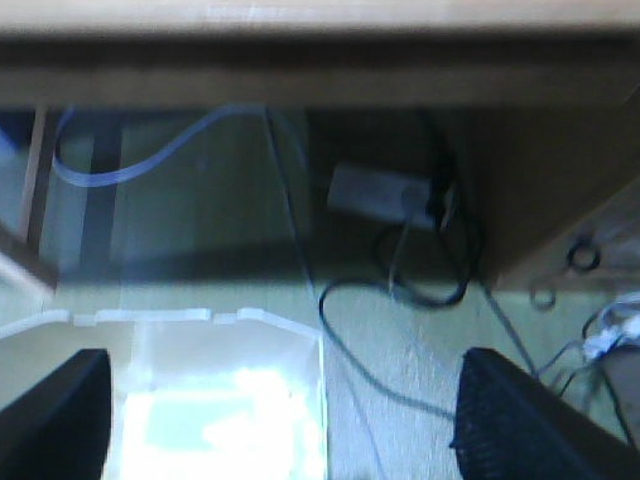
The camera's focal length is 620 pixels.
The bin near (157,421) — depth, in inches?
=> 38.1 in
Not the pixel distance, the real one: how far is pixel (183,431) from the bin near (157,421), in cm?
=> 6.0 cm
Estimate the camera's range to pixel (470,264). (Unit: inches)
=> 41.9 in
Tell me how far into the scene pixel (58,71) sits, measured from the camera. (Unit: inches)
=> 16.3 in
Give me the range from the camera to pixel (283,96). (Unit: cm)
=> 44.8 cm
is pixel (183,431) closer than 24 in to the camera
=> no
